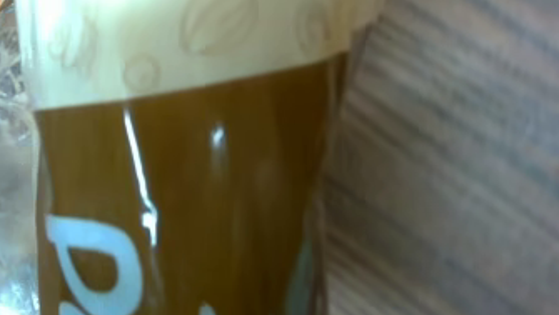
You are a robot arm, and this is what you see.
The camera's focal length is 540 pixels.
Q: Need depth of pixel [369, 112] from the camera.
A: 16.8 centimeters
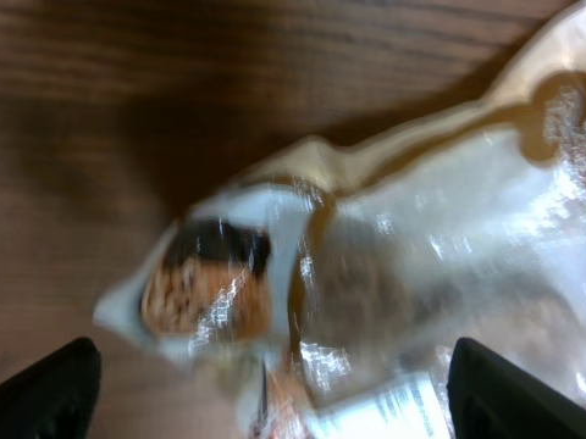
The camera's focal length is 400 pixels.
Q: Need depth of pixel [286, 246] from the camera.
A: 11.0 centimeters
